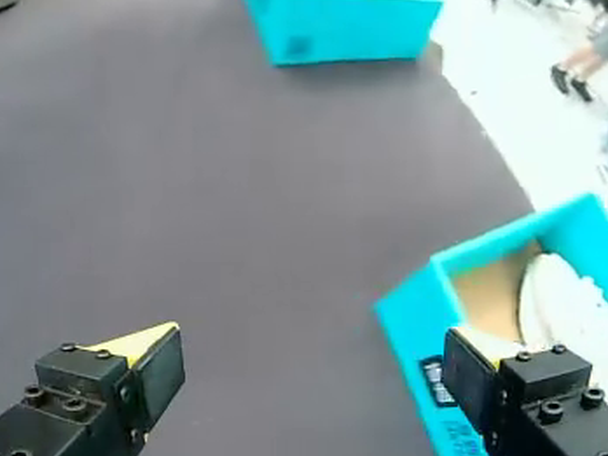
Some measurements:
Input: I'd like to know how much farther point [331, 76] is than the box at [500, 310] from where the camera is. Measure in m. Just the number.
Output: 0.149
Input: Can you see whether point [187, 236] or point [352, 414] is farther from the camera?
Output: point [187, 236]
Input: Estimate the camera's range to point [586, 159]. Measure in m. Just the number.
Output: 1.867
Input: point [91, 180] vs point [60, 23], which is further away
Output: point [60, 23]
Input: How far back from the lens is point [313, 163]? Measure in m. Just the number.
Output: 0.486
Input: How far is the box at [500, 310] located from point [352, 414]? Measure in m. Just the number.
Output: 0.236
